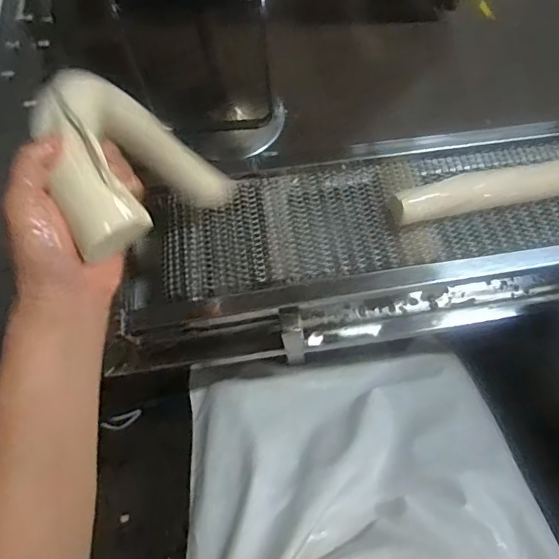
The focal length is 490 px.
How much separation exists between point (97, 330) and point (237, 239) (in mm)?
270

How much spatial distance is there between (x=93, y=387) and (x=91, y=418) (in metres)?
0.021

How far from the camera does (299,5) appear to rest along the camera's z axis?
159.6cm

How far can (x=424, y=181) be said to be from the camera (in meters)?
0.639

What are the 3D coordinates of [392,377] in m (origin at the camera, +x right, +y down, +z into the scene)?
(0.169, 0.137, 0.731)

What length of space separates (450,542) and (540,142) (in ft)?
1.647

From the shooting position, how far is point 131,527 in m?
1.263

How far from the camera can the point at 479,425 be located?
0.652 metres

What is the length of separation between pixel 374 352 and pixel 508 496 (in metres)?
0.265

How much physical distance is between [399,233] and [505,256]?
129 millimetres

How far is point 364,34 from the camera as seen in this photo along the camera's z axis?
160.5 cm

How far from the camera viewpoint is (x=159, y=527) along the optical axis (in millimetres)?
1281

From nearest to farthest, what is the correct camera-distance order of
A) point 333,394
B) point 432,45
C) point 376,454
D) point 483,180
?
point 483,180 → point 376,454 → point 333,394 → point 432,45

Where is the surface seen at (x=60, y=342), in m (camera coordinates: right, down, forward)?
(-0.145, 0.038, 0.354)

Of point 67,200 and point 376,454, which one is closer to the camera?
point 67,200

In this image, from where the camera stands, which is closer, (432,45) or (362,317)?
(362,317)

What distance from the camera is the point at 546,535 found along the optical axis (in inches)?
21.61

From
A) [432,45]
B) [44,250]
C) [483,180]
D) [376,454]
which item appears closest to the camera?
[44,250]

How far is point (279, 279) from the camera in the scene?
23.43 inches

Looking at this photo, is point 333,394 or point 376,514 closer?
point 376,514

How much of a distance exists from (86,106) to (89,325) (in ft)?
0.525

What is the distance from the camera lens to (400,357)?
76.5 centimetres

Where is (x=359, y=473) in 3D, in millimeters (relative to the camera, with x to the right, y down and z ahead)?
(100, 227, 625)
